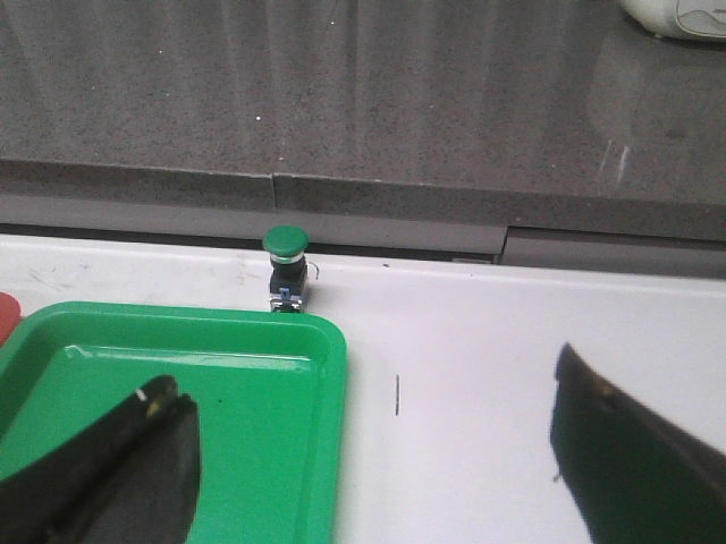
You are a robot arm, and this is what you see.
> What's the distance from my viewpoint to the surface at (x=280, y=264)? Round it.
approx. 47 cm
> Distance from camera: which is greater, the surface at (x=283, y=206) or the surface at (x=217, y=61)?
the surface at (x=217, y=61)
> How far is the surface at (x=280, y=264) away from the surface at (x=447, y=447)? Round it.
approx. 20 cm
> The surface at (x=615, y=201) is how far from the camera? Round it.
approx. 50 cm
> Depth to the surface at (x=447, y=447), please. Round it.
approx. 41 cm
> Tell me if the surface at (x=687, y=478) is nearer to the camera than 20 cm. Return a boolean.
true
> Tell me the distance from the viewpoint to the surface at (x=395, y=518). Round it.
approx. 37 cm
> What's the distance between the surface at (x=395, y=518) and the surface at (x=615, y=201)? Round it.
approx. 33 cm
